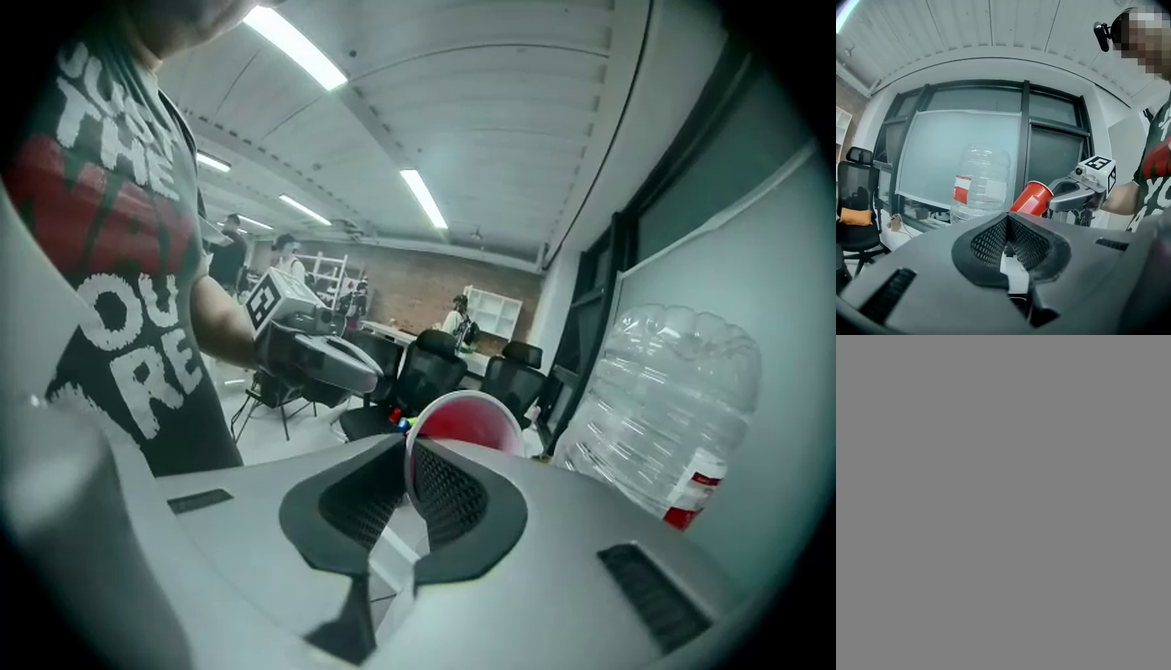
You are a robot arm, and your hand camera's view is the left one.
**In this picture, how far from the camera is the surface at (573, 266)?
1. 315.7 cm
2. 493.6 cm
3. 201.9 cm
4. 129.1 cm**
3

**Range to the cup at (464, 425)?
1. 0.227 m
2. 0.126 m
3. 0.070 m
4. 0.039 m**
2

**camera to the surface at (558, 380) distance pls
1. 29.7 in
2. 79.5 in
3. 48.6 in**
2

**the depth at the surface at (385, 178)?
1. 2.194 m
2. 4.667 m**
1

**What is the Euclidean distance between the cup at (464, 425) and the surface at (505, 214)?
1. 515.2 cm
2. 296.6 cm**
2

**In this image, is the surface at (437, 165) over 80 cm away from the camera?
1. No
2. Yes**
2

